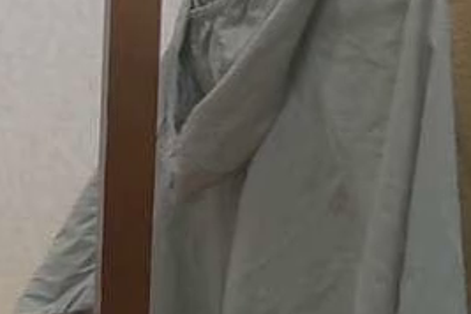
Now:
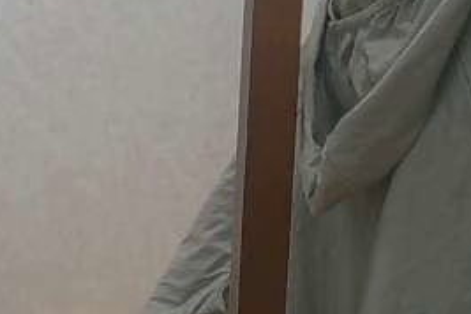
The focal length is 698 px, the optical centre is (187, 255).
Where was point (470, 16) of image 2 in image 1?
[317, 4]
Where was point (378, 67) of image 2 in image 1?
[232, 56]
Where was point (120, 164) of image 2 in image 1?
[16, 157]
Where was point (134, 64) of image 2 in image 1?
[29, 54]
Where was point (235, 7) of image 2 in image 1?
hidden
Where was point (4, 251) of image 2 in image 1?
out of view
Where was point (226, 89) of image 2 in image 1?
hidden
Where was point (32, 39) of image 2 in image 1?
out of view
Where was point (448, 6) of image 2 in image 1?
out of view
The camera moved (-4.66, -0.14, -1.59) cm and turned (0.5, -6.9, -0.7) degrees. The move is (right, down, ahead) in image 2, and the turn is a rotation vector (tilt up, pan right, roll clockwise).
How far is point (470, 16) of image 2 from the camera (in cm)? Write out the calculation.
In image 1: (317, 4)
Lens distortion: small
With the camera's turn undone = (317, 4) rotated by (-0.5, 6.9, 0.7) degrees = (409, 5)
Parallax in x = 409 - 470 = -61 px
Pixels from centre = 409 - 187 = 222 px
Depth = (focal length * move right - pixels from centre * move ahead) / parallax = (698 * (-4.66) - 222 * (-1.59)) / (-61) = (-3252.68 - (-352.98)) / (-61) = -2899.7 / (-61) = 47.5 cm
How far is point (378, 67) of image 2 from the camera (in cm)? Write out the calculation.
In image 1: (232, 56)
Lens distortion: small
With the camera's turn undone = (232, 56) rotated by (-0.5, 6.9, 0.7) degrees = (320, 61)
Parallax in x = 320 - 378 = -58 px
Pixels from centre = 320 - 187 = 133 px
Depth = (focal length * move right - pixels from centre * move ahead) / parallax = (698 * (-4.66) - 133 * (-1.59)) / (-58) = (-3252.68 - (-211.47)) / (-58) = -3041.21 / (-58) = 52.4 cm
